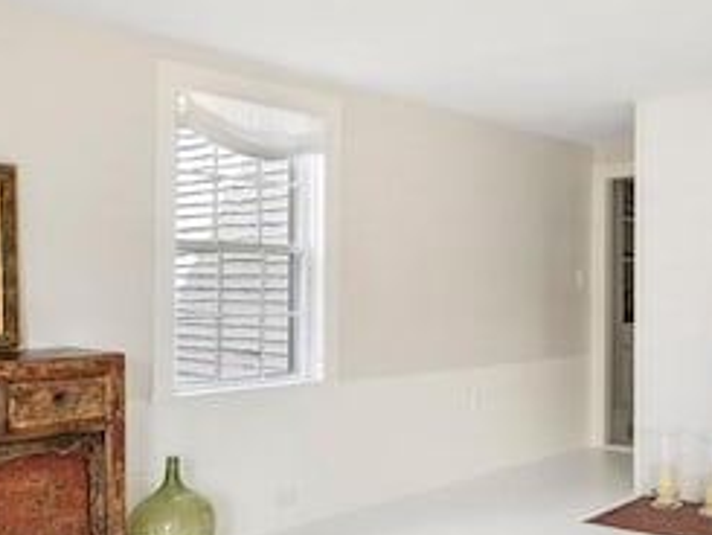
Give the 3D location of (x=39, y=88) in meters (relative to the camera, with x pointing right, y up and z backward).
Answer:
(-1.20, 0.72, -3.92)

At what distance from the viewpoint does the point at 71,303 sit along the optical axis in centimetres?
398

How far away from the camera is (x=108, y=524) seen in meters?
3.58

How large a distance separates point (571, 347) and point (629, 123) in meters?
1.74

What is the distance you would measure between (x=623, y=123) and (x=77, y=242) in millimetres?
3400

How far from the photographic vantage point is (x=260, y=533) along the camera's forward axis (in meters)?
4.52

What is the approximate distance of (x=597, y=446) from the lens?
641 cm

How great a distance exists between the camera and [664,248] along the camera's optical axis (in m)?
4.88

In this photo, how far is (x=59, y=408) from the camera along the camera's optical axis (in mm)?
3478

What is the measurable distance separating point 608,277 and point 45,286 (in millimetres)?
4013

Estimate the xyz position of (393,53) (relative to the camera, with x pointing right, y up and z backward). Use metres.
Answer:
(0.21, 1.02, -4.25)

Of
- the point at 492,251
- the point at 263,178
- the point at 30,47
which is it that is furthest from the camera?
the point at 492,251

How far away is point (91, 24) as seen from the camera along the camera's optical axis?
4.05m

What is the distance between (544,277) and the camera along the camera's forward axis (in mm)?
6142

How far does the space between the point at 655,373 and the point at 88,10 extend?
3.41 m

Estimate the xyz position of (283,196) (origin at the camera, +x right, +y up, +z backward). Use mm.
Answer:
(-333, 374, -4822)

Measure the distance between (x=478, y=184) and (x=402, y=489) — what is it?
1.97 meters

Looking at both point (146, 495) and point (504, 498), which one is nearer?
point (146, 495)

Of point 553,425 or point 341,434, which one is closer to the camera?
point 341,434

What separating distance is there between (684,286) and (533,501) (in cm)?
150

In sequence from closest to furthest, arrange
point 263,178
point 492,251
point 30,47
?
point 30,47, point 263,178, point 492,251

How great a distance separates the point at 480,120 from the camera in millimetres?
5684
